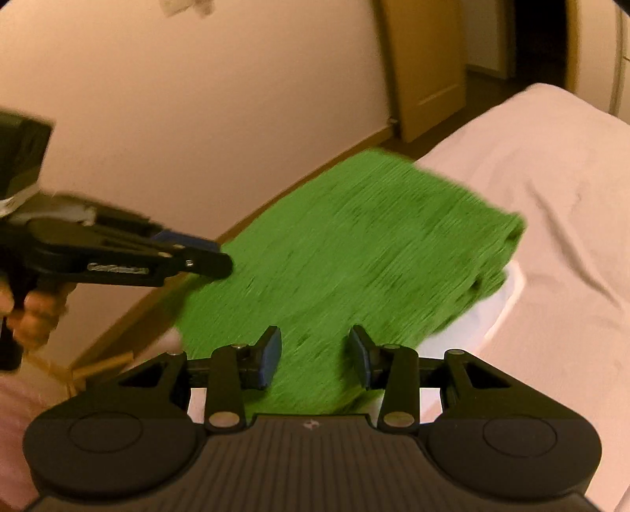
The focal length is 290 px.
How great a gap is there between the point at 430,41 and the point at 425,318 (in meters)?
1.713

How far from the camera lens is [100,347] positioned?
115.4cm

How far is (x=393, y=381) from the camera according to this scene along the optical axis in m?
0.075

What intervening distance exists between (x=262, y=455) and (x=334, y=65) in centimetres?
144.5

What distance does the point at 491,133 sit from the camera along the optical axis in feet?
1.437

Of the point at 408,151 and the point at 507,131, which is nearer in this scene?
the point at 507,131

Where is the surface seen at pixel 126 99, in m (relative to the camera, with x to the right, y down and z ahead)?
(-0.625, -0.556, 0.713)

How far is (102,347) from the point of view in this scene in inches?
45.76

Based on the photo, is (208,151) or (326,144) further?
(326,144)

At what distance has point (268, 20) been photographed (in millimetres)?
814

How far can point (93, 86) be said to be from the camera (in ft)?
1.985

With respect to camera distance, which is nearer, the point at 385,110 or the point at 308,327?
the point at 308,327

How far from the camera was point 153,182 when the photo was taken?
3.196 feet

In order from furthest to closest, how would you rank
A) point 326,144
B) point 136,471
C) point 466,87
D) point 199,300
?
1. point 466,87
2. point 326,144
3. point 199,300
4. point 136,471

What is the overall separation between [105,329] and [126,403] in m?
1.494

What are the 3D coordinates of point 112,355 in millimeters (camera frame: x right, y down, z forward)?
(-978, 424, 1143)

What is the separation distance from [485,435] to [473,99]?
2.553m

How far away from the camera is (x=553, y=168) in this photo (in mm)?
354

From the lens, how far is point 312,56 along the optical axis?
1033 mm

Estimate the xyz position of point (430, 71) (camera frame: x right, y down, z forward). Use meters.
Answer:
(0.665, -1.122, 1.327)

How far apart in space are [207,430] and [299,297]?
0.416ft

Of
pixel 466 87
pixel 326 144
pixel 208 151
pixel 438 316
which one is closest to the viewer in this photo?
pixel 438 316

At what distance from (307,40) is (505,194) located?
1086 mm
